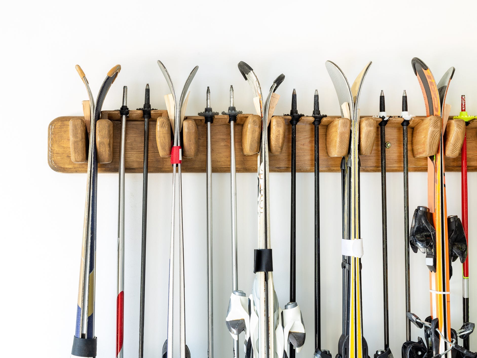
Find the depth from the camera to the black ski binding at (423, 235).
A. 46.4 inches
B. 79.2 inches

A

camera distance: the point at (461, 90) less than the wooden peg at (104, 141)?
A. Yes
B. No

B

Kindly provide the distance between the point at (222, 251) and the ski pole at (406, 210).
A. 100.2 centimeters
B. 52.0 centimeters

B

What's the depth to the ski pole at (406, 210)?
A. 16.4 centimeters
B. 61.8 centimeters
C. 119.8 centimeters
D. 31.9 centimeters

C

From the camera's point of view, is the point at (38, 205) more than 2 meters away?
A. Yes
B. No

B

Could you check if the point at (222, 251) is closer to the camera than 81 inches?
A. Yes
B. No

A

